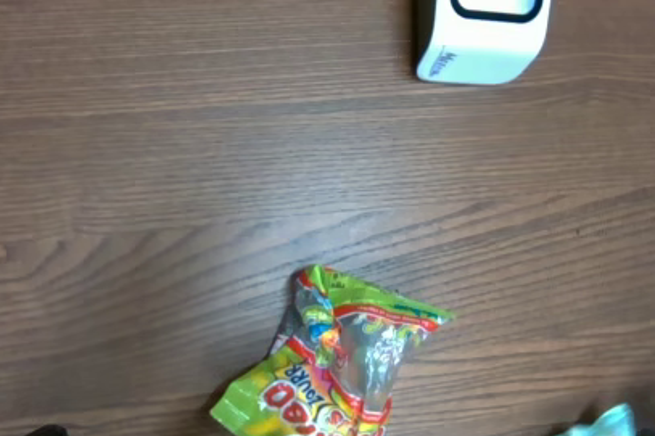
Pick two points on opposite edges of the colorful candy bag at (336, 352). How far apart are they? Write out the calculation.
True size ≈ 11.7 cm
Endpoints: (300, 434), (367, 284)
Size in pixels = √((367 - 300)² + (434 - 284)²) = 164 px
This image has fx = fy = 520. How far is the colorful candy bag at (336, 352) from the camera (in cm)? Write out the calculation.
Distance from the camera = focal length · true size / size in pixels = 520 · 11.7 / 164 = 37.1 cm
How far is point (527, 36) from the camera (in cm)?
38.5
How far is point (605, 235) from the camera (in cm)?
46.4
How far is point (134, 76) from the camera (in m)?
0.391
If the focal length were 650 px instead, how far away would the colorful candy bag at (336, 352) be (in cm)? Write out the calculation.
Distance from the camera = focal length · true size / size in pixels = 650 · 11.7 / 164 = 46.4 cm
